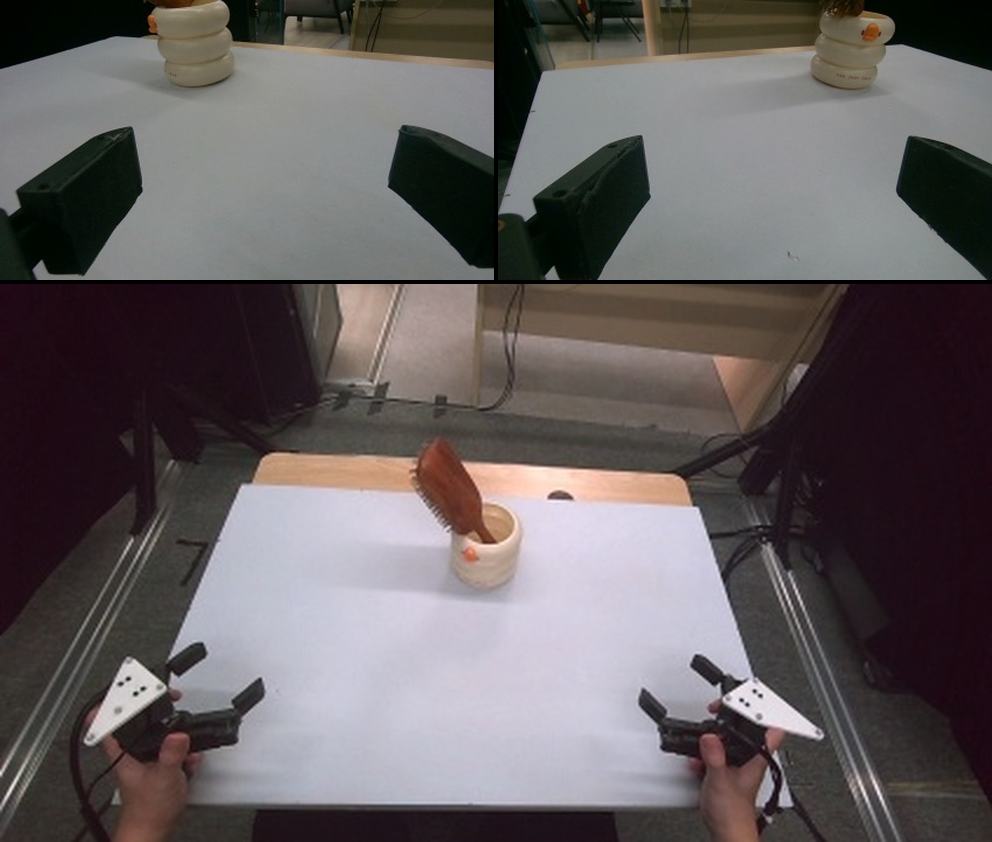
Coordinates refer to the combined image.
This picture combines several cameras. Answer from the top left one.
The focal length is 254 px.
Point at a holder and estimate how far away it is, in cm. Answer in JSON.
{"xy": [196, 44], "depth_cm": 31.8}
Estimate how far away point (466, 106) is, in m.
0.256
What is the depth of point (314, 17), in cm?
323.1
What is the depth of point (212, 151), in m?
0.234
